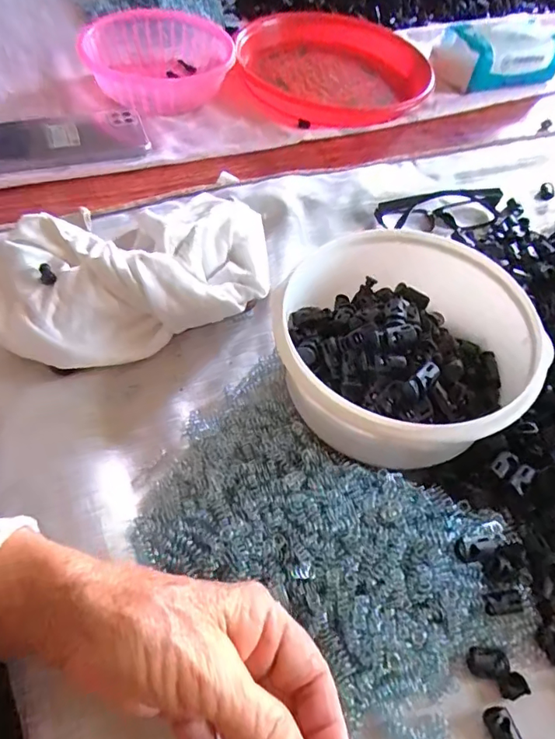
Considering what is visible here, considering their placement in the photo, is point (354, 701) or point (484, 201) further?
point (484, 201)

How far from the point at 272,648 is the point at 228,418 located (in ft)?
0.525

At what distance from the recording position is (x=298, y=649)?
0.749 ft

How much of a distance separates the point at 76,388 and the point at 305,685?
23.8 centimetres

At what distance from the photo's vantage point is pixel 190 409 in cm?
35.8

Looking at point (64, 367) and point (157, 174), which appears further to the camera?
point (157, 174)

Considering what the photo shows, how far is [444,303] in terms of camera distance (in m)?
0.384

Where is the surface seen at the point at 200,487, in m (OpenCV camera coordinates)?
(-0.048, 0.073, 0.313)

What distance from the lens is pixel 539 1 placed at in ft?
2.872

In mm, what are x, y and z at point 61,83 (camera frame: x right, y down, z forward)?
(-304, -404, 682)

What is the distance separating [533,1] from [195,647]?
3.687 ft

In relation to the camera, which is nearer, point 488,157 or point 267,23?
point 488,157

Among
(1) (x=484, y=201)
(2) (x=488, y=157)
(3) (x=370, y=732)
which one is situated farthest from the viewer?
(2) (x=488, y=157)

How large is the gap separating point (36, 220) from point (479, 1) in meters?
0.875

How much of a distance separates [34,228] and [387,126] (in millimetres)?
459

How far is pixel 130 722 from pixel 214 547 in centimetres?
8.8

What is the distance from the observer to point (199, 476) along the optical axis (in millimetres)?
318

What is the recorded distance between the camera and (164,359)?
384 mm

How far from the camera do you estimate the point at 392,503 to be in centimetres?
30.5

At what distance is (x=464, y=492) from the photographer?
314mm

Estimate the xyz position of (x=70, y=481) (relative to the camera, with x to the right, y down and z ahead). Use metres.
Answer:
(-0.127, 0.068, 0.307)

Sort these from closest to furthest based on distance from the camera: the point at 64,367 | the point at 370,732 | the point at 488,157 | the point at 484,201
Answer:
the point at 370,732 < the point at 64,367 < the point at 484,201 < the point at 488,157

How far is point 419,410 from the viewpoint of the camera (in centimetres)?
29.8
